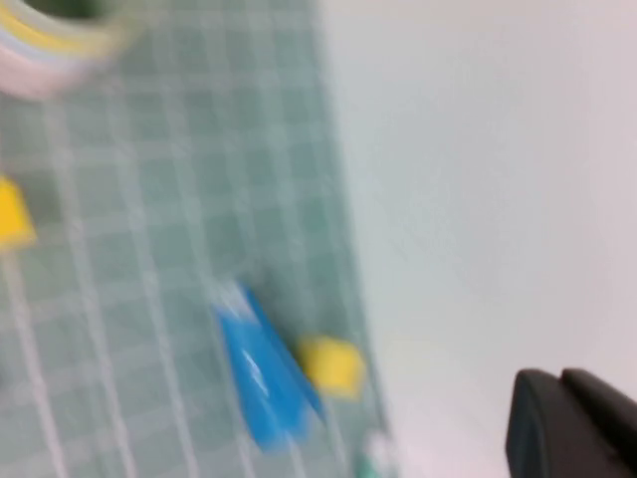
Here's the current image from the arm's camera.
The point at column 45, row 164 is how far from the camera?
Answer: 38.6 centimetres
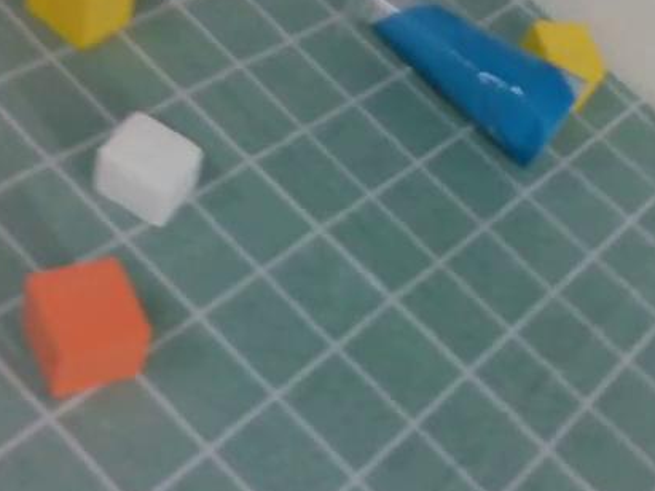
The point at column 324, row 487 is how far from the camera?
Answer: 39.4 centimetres
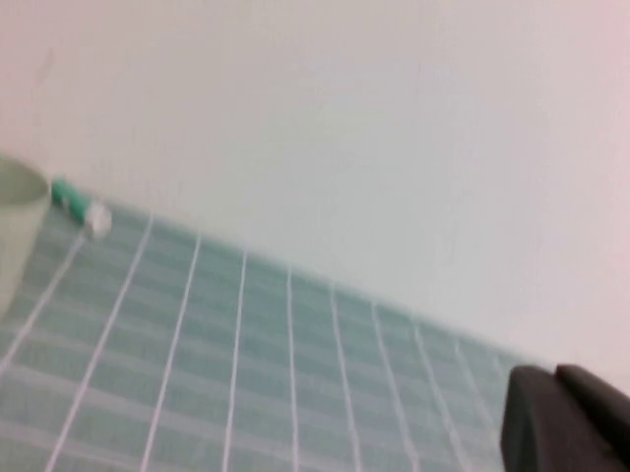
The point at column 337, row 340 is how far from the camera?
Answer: 57.0 centimetres
